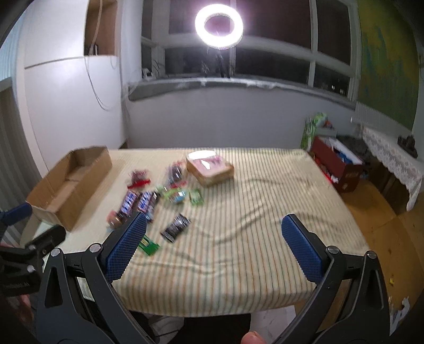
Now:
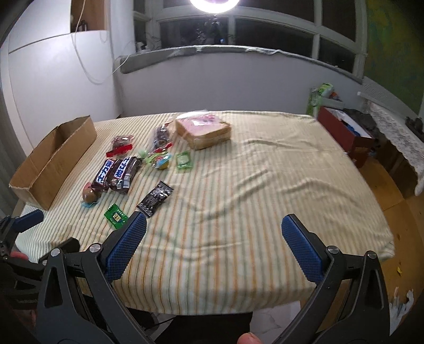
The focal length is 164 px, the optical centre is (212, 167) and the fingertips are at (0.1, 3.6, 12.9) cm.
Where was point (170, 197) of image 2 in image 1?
[188, 227]
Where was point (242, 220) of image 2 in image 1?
[244, 244]
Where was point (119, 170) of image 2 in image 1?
[142, 203]
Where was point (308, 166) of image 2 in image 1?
[297, 199]
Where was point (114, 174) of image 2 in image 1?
[137, 205]
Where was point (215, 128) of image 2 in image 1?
[222, 169]
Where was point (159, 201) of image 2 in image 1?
[179, 230]
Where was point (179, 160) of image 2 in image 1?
[191, 196]
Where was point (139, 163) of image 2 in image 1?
[158, 197]
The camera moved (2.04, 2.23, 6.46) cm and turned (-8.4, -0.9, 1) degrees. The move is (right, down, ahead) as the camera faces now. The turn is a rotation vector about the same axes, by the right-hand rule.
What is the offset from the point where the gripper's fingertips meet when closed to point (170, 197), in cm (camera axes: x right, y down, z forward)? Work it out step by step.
Same point in image 1: (188, 227)
Lens distortion: small
Without the rotation = (188, 227) rotated by (8.4, 0.9, -1) degrees = (192, 201)
Shift in x = 192 - 170 = 22 px
Pixels from centre = 192 - 212 = -20 px
Depth = (focal length · move right - pixels from centre · move ahead) / shift = (164 · 2.04 - (-20) · 6.46) / 22 = (334.56 - (-129.2)) / 22 = 463.76 / 22 = 21.1 cm
Right of the camera ≈ -5.6 cm
Down from the camera ≈ 4.0 cm
From the fingertips = (right, down, depth) - fingertips = (-5.6, 4.0, 21.1) - (0.1, 3.6, 12.9) = (-5.7, 0.4, 8.2) cm
If I closed now, would that point be between the fingertips? no
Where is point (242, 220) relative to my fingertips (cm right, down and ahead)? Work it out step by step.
Same point in image 1: (244, 244)
Lens distortion: small
Without the rotation = (244, 244) rotated by (8.4, 0.9, -1) degrees = (246, 216)
Shift in x = 246 - 242 = 4 px, too small to triangulate
Depth by eye ≈ 18.5 cm
Right of the camera ≈ 3.6 cm
Down from the camera ≈ 6.3 cm
From the fingertips = (right, down, depth) - fingertips = (3.6, 6.3, 18.5) - (0.1, 3.6, 12.9) = (3.5, 2.7, 5.6) cm
If I closed now, would that point be between the fingertips? no
